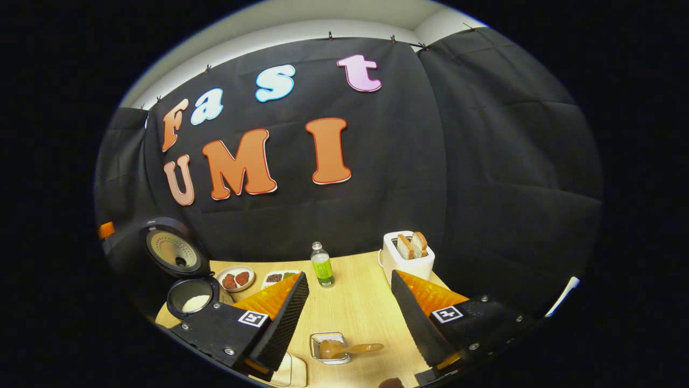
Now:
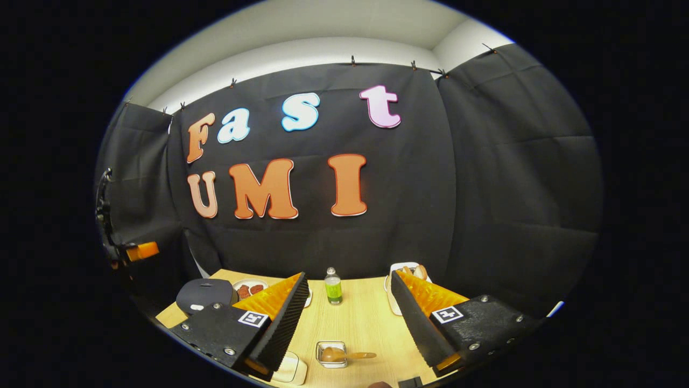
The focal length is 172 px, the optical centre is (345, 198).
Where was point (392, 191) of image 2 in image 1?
[376, 154]
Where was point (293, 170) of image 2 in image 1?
[268, 139]
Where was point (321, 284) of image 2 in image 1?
[308, 264]
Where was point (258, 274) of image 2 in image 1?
[243, 260]
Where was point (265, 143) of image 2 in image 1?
[238, 117]
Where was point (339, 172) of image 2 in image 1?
[318, 137]
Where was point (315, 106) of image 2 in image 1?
[290, 76]
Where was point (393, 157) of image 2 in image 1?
[375, 119]
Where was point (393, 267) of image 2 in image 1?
[386, 237]
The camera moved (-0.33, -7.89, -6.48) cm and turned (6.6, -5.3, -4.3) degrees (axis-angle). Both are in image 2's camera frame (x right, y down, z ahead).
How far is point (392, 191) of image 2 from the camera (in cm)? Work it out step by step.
In image 1: (376, 154)
Lens distortion: too large to triangulate
Depth by eye: about 78.9 cm
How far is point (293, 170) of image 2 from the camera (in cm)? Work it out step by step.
In image 1: (268, 139)
Lens distortion: too large to triangulate
Depth by eye: about 77.3 cm
